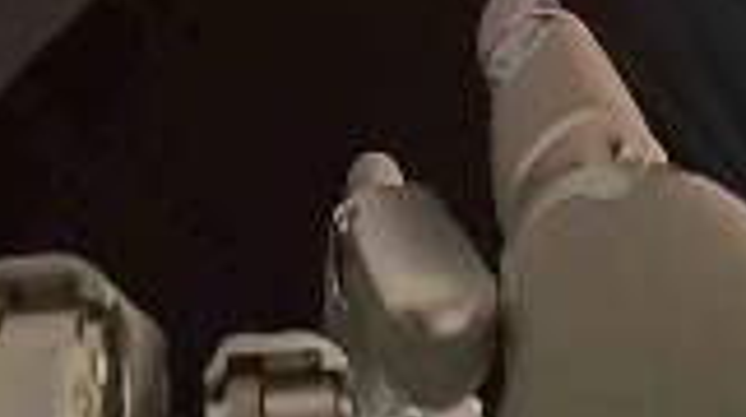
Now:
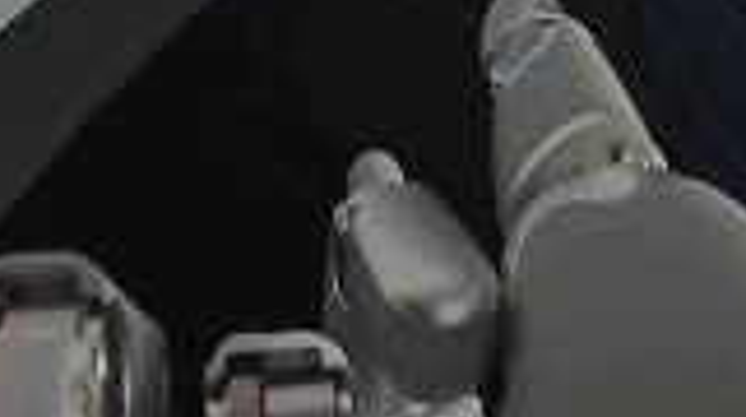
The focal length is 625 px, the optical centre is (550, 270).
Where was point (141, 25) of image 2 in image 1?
out of view
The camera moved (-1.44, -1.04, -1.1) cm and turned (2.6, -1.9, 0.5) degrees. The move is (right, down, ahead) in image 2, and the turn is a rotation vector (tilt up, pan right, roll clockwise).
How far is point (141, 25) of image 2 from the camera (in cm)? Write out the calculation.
In image 1: out of view, so can't triangulate
Depth by eye ≈ 28.2 cm
